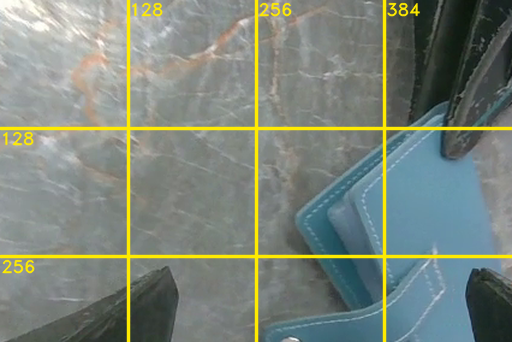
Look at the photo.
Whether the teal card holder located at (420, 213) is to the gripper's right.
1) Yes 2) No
1)
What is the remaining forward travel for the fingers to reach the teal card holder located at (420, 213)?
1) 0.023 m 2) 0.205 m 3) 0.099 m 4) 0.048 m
4)
